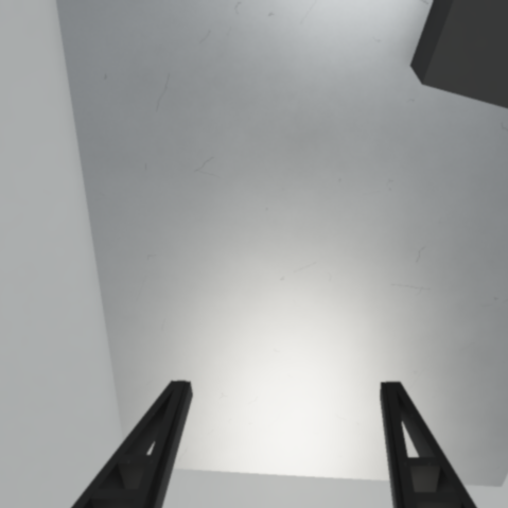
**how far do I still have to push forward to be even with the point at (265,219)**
94 millimeters

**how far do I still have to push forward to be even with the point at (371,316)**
97 millimeters

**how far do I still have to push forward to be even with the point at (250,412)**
97 millimeters

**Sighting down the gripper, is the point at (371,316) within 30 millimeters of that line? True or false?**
False

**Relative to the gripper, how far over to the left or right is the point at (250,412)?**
26 millimeters to the left

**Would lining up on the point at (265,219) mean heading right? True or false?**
False

